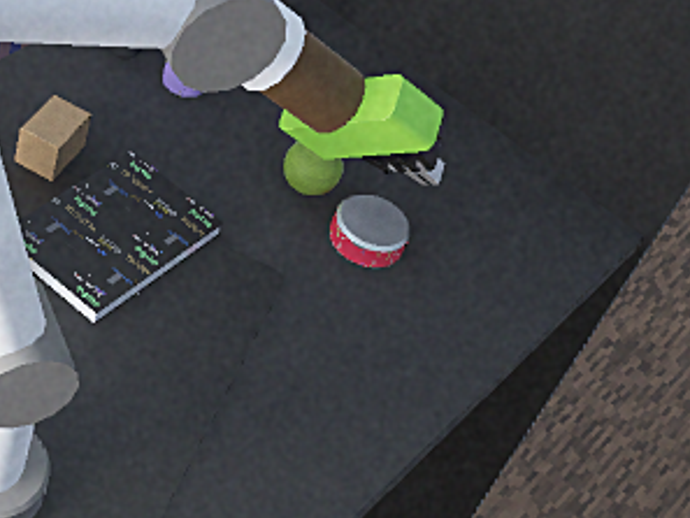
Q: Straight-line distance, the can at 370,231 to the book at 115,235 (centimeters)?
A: 28
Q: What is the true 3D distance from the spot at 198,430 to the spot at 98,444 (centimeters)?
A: 10
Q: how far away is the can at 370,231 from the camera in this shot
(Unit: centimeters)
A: 162
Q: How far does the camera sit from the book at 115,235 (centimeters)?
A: 153
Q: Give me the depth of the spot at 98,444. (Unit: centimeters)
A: 137
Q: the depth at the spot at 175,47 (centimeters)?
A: 100
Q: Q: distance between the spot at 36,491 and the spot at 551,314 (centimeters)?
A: 65
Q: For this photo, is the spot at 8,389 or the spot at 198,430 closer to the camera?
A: spot at 8,389
